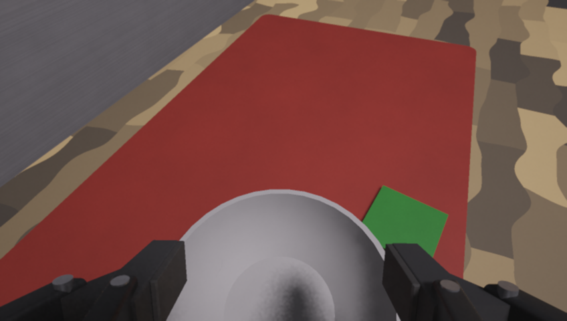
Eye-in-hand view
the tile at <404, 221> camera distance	8.1 inches
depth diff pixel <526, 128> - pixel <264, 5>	-7.4 inches
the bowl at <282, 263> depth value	7.4 inches
